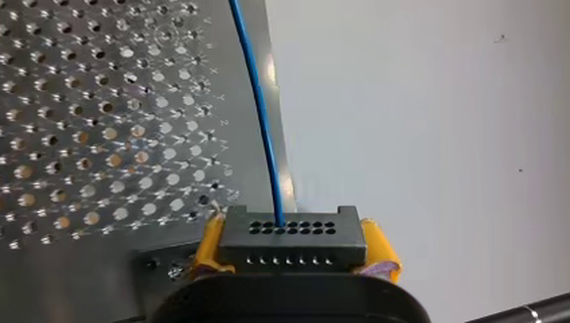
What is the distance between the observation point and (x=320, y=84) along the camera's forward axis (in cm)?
37.6

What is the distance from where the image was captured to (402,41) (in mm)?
397

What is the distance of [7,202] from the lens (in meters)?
0.284

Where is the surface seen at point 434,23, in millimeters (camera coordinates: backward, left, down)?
(-406, -148, -149)

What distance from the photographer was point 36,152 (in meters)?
0.291

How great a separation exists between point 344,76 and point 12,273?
0.311 m

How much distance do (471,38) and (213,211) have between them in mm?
314

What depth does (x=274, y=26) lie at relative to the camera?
36.1cm

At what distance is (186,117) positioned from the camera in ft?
1.038

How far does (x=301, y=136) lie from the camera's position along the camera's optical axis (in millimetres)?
373

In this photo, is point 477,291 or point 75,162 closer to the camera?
point 75,162

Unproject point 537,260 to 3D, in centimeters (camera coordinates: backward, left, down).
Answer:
(-44.3, -27.3, 9.5)

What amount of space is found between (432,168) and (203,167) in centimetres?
23.1

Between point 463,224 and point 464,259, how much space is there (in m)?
0.036

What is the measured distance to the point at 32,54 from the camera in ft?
0.952

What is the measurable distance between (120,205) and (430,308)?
0.311 meters

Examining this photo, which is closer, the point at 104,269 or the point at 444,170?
the point at 104,269

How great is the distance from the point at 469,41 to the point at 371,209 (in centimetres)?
20.1

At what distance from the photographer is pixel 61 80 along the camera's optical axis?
0.966ft

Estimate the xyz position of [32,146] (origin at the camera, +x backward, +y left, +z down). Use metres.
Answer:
(-0.289, 0.180, -0.019)
